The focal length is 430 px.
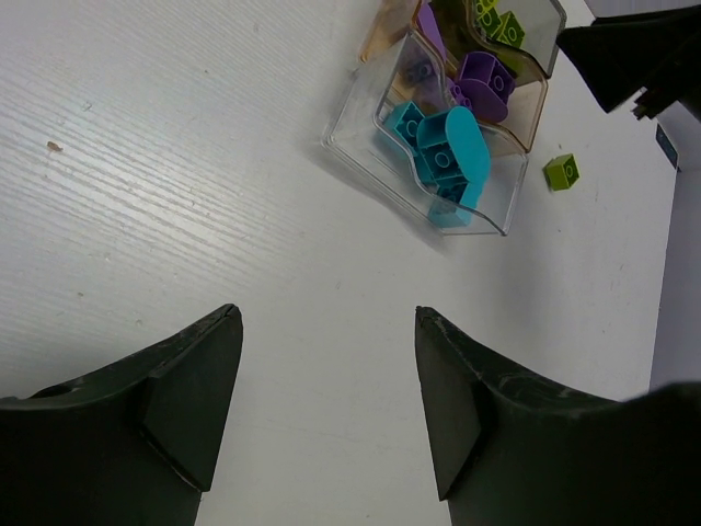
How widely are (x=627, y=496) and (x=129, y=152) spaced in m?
0.27

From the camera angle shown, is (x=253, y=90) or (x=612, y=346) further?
(x=612, y=346)

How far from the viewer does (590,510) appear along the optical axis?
0.163 feet

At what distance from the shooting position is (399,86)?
370 mm

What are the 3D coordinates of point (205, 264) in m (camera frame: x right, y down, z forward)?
(-0.088, -0.002, 0.275)

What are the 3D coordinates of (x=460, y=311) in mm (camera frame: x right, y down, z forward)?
(116, 44, 421)

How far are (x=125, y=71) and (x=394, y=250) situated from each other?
233mm

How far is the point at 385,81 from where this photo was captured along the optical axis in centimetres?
28.4

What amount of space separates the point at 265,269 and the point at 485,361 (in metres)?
0.22

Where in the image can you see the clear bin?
(351, 137)

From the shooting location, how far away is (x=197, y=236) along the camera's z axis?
27.2 cm

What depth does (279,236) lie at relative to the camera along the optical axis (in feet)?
1.00

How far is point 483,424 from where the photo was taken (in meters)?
0.08

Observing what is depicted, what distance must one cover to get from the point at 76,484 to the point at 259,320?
0.24 m

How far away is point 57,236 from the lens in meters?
0.23

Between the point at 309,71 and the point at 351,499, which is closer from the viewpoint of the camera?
the point at 309,71

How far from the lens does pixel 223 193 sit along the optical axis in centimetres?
28.2
